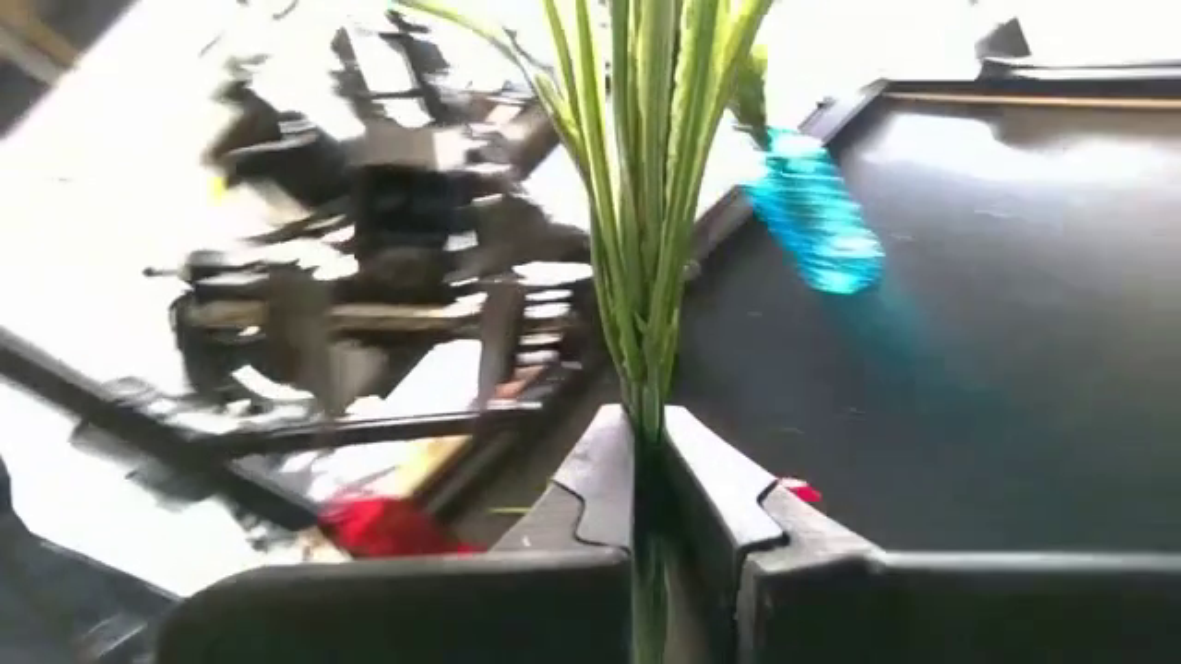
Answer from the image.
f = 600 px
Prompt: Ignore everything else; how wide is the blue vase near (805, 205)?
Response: About 6.1 centimeters across.

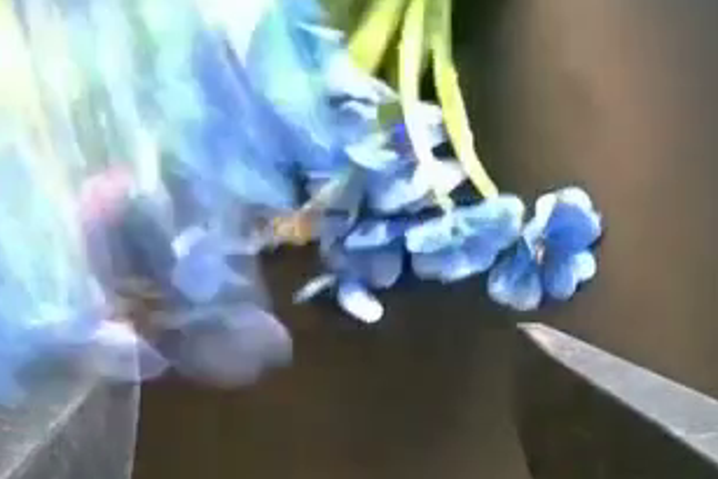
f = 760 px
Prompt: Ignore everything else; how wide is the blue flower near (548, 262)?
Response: About 2.2 centimeters across.

